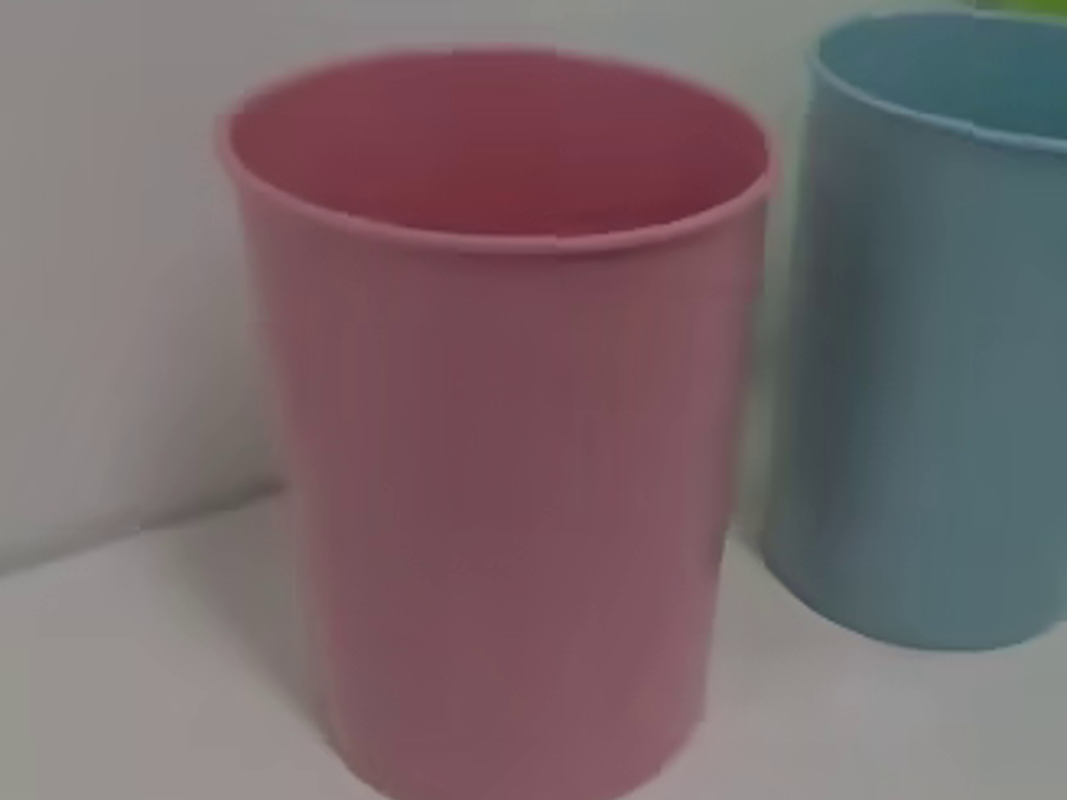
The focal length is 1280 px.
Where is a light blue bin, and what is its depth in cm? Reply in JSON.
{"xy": [987, 320], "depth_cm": 45.7}
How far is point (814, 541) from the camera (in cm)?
55.1
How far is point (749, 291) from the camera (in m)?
0.39
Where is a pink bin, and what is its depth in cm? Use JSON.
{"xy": [515, 437], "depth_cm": 35.6}
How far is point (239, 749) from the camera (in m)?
0.48
